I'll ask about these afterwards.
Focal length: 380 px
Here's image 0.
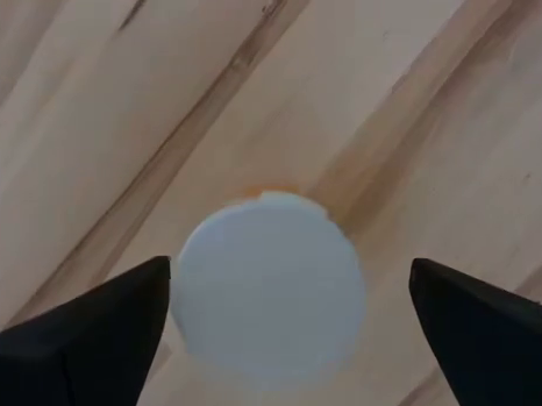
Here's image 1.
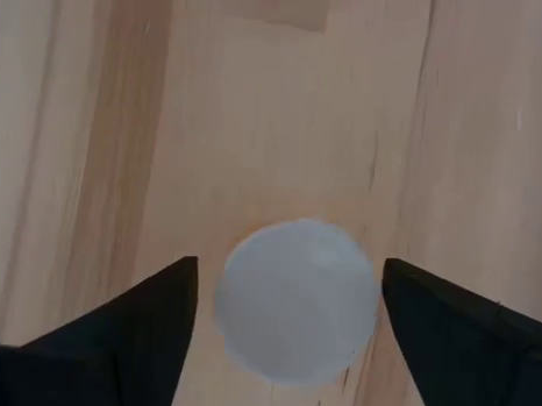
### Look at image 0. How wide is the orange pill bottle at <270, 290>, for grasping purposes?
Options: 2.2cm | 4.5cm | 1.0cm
4.5cm

